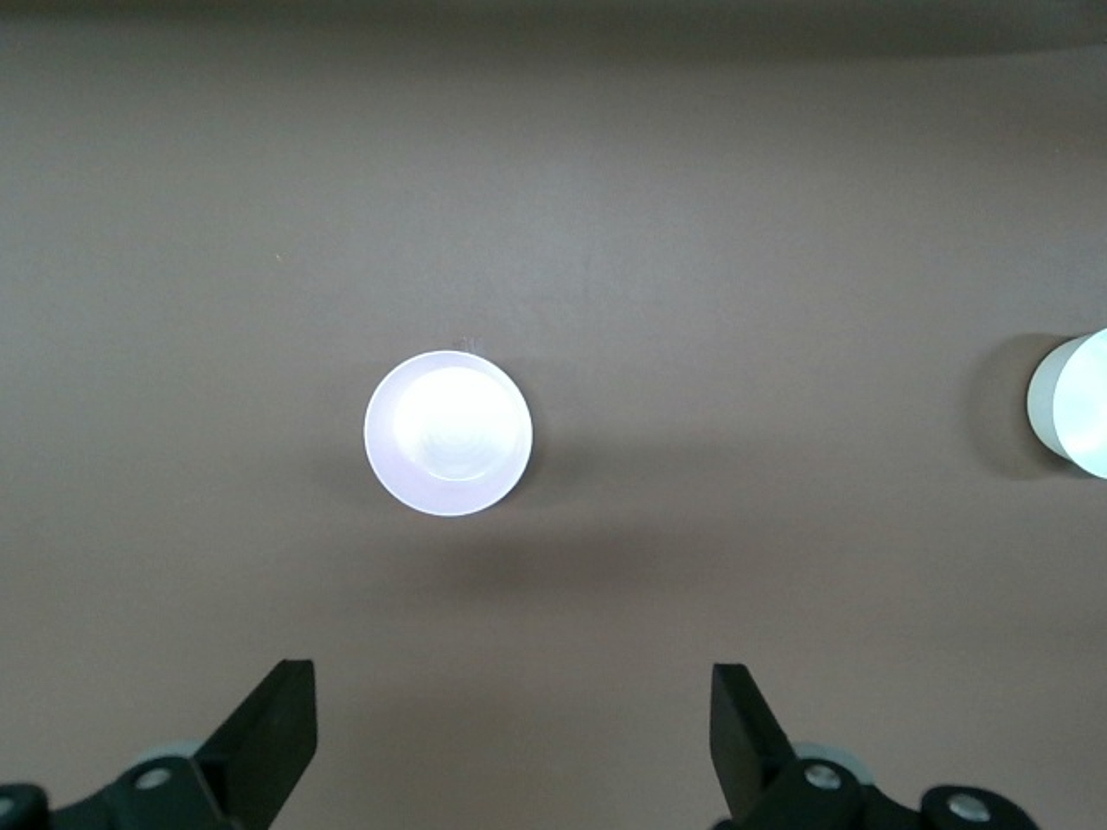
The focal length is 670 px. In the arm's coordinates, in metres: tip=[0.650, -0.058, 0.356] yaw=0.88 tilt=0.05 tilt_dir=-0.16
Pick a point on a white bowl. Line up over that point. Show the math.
White bowl: pixel (447, 419)
Where the gripper would land: (534, 441)
Offset right in the picture ≈ -0.067 m
Offset up in the picture ≈ 0.018 m
Picture right, in the arm's axes = (cos(yaw), sin(yaw)) = (cos(0.88), sin(0.88)) = (0.637, 0.771)
Picture up, in the arm's axes = (-sin(yaw), cos(yaw)) = (-0.771, 0.637)
Move = offset right × picture right + offset up × picture up = -0.067 × (0.637, 0.771) + 0.018 × (-0.771, 0.637) = (-0.057, -0.040) m
Goal = tip + move = (0.650, -0.058) + (-0.057, -0.040) = (0.593, -0.098) m
Distance to move = √((-0.057)² + (-0.040)²) = 0.070 m
Lined up before the move (within 0.02 m)? 0.070 ≥ 0.02, so no
